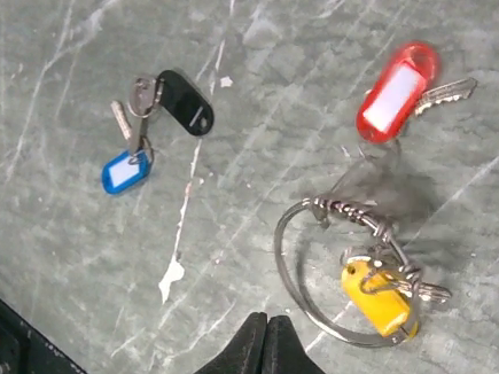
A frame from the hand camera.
Starting from the middle of the photo, should the arm slide left or right to avoid the red-tagged key at (411, 71)?
left

Does a band rising from the image's bottom edge touch the orange-yellow tagged key at (383, 306) before it touches the red-tagged key at (411, 71)?
yes

